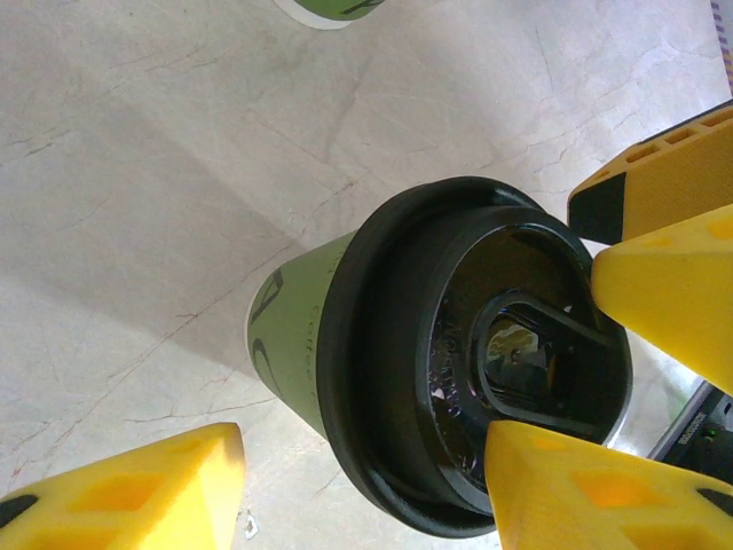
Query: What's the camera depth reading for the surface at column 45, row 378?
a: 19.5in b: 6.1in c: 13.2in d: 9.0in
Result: b: 6.1in
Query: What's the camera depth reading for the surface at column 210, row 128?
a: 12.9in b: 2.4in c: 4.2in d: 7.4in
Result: d: 7.4in
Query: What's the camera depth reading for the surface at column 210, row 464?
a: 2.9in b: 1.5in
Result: a: 2.9in
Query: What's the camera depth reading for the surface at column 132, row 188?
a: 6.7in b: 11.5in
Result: a: 6.7in
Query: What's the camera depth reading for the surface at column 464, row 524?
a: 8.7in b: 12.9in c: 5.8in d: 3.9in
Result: d: 3.9in
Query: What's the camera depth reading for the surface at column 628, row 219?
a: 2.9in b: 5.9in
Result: b: 5.9in
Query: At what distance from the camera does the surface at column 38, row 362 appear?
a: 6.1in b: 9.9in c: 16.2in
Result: a: 6.1in
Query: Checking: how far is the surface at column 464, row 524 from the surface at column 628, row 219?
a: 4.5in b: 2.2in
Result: a: 4.5in
